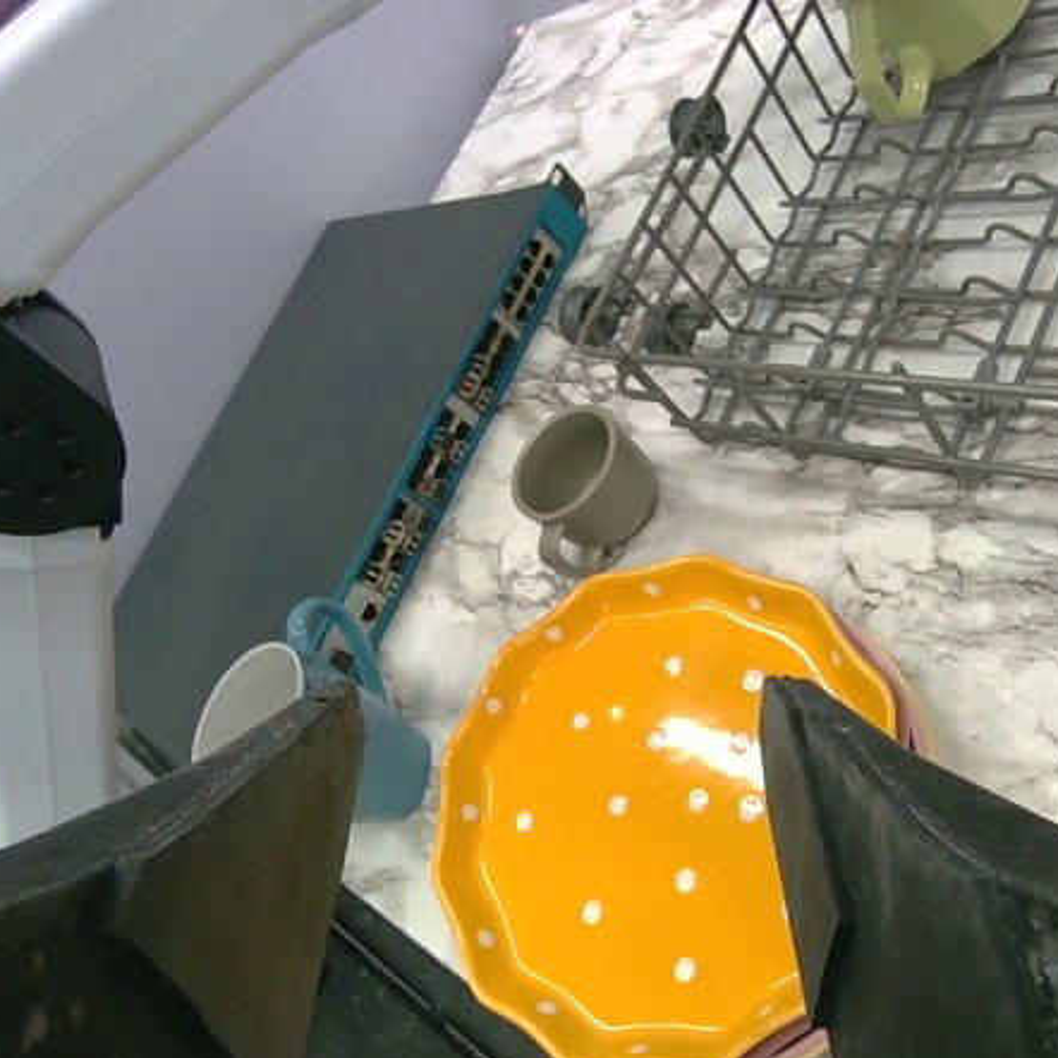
Moving the blue mug near (398, 759) over to the scalloped orange white-dotted plate near (606, 879) requires a horizontal shift in the frame to the right.
Taking the blue mug near (398, 759) as reference, the grey mug near (597, 491) appears on the right side in the photo.
Along the image's vertical axis, the blue mug near (398, 759) is displaced from the grey mug near (597, 491) in this direction: down.
In image terms, the vertical direction the grey mug near (597, 491) must move to reach the scalloped orange white-dotted plate near (606, 879) is down.
